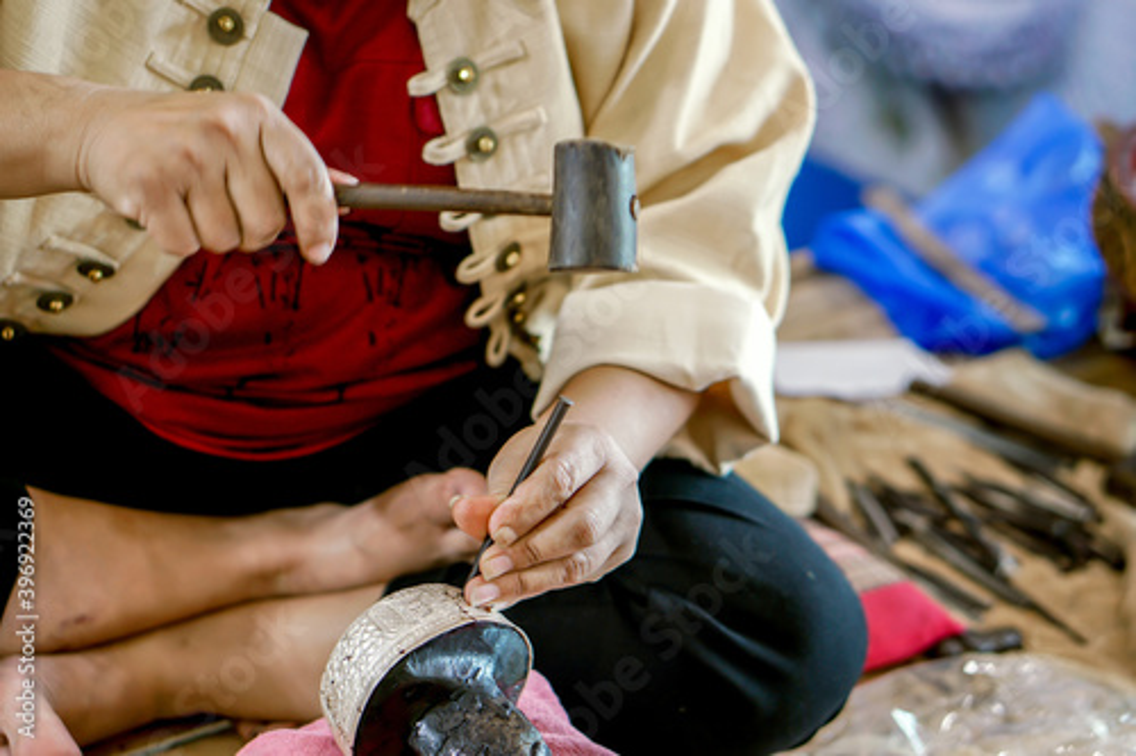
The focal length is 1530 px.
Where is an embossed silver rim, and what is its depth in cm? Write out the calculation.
Position in the image: (389, 648)
Edge pixels: (321, 704), (460, 591)
Size in the image = sqrt((460 - 321)^2 + (704 - 591)^2) = 179 px
Real size: about 10.0 cm
Depth = focal length * real size / size in the image = 1530 * 10.0 / 179 = 85.5 cm
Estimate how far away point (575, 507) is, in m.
0.873
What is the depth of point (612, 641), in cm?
102.3
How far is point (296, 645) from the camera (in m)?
1.050
